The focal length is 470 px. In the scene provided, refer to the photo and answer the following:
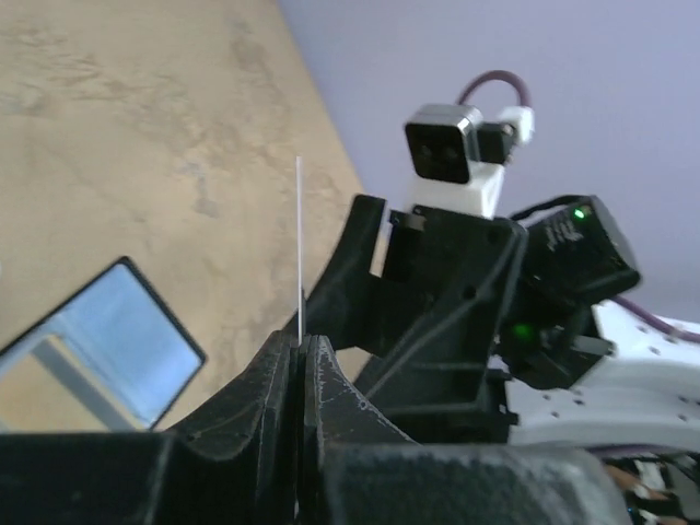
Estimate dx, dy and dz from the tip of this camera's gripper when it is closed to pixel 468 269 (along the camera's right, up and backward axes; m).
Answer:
(0.078, 0.022, -0.105)

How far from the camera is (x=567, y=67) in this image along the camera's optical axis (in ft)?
2.076

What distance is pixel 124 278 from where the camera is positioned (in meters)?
0.326

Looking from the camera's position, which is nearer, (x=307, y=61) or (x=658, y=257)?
(x=658, y=257)

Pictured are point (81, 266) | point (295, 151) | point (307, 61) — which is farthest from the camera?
point (307, 61)

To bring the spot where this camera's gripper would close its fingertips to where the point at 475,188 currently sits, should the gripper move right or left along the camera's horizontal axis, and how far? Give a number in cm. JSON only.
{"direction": "right", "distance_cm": 9.0}

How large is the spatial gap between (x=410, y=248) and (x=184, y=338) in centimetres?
18.6

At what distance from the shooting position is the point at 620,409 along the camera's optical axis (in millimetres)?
415

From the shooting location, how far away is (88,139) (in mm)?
346

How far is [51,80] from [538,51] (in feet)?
1.904

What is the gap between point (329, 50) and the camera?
0.743m

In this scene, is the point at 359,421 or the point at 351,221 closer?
the point at 359,421

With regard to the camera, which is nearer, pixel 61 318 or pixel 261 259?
pixel 61 318

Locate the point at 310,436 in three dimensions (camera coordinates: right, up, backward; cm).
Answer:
(-0.6, -2.7, -7.2)

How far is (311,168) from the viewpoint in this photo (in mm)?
630

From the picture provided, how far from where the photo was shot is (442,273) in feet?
0.916

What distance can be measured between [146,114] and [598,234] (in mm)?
369

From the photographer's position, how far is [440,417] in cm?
25.5

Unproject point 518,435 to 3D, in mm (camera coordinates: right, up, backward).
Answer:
(161, -166, -454)

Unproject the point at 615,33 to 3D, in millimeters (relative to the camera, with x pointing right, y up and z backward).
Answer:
(332, 287, -602)

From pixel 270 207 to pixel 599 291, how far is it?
337 millimetres

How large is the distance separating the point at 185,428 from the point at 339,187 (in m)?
0.628

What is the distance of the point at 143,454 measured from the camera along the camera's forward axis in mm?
32

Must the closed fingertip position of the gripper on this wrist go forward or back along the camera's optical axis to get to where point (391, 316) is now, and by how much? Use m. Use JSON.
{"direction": "forward", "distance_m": 0.150}

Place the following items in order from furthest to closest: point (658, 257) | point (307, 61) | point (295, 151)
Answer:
point (307, 61) > point (658, 257) > point (295, 151)

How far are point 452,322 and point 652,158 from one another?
1.788 feet

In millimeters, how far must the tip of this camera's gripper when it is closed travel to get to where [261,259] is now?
341
